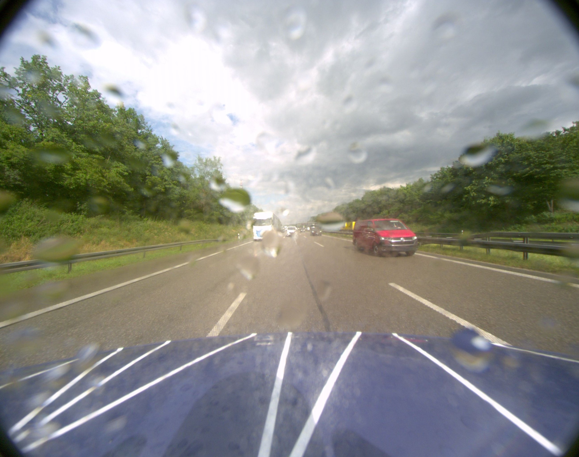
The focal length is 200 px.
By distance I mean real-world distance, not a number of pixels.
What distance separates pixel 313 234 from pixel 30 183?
34854 millimetres

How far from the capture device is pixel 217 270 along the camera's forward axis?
858cm

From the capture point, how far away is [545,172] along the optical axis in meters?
26.6

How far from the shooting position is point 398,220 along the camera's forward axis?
6265 centimetres

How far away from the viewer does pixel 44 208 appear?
1371cm

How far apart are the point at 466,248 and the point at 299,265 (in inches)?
300

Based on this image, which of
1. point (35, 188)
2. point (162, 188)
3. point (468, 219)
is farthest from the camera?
point (468, 219)

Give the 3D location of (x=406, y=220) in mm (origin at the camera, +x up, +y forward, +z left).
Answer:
(3216, 61818, -35183)

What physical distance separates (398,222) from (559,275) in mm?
65247

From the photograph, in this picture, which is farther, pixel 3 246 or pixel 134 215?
pixel 134 215

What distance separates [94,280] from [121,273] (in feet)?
3.43

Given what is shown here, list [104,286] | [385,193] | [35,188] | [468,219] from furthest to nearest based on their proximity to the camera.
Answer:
[385,193] > [468,219] > [35,188] > [104,286]

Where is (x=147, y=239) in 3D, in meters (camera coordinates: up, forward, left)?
(-0.76, 16.77, 11.85)

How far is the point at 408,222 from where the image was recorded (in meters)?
60.8

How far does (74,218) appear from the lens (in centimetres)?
1362

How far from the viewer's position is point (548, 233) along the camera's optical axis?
25.5 metres

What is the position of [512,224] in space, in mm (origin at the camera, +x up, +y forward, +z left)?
(912, 30840, -33726)

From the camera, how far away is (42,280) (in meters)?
7.30

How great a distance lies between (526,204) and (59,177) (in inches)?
2208

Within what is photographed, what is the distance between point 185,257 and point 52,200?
10.2 meters

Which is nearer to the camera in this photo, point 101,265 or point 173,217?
point 101,265

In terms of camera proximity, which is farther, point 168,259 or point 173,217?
point 173,217

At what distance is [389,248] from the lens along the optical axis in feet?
34.3
